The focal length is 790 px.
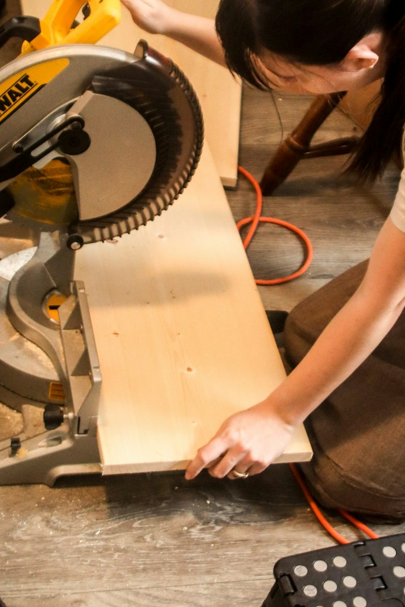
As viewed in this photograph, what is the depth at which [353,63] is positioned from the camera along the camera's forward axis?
942 mm

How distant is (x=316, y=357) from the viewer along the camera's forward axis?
115 cm

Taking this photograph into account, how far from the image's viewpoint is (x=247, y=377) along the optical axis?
1.34 m

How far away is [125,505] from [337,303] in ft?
1.79

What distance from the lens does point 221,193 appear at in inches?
65.7

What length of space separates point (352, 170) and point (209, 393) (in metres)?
0.44

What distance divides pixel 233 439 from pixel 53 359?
36 centimetres

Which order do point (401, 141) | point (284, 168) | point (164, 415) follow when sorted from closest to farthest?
point (401, 141)
point (164, 415)
point (284, 168)

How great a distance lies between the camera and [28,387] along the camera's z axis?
1387mm

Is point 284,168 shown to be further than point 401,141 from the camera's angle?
Yes

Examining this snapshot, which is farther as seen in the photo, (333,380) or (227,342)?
(227,342)

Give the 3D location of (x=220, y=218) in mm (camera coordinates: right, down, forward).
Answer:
(37, -174, 1610)

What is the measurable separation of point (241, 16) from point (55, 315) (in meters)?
0.66

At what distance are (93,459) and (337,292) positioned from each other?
0.57m

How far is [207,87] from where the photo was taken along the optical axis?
6.71ft

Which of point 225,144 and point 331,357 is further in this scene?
point 225,144

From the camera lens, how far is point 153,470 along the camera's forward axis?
3.98 feet

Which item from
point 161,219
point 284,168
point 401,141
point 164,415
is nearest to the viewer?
point 401,141

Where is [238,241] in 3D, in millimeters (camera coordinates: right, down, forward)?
(71, -124, 1567)

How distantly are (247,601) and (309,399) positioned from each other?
14.0 inches

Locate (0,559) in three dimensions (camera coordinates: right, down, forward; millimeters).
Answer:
(-319, 406, 1253)

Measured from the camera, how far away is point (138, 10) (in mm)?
1293

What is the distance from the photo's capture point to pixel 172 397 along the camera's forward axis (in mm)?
1296
